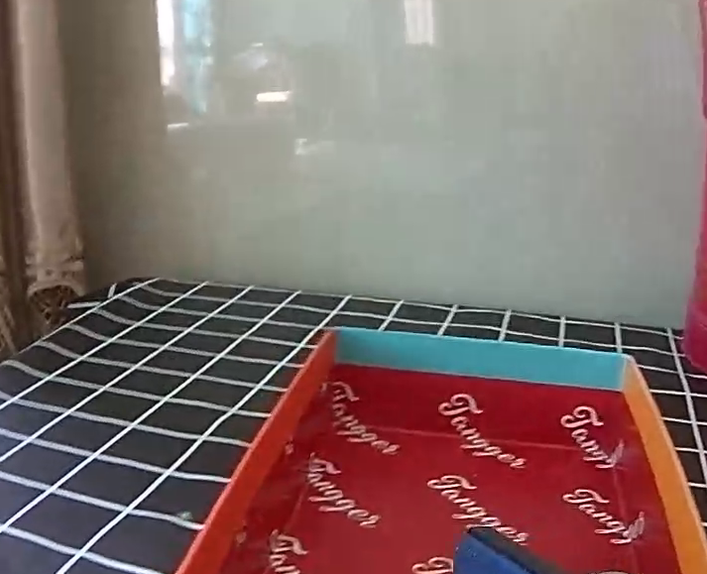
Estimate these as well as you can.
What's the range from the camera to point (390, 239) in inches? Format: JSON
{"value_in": 26.4}
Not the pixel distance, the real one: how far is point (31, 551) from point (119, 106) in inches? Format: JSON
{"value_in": 20.7}
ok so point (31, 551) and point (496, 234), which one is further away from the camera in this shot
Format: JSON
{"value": "point (496, 234)"}
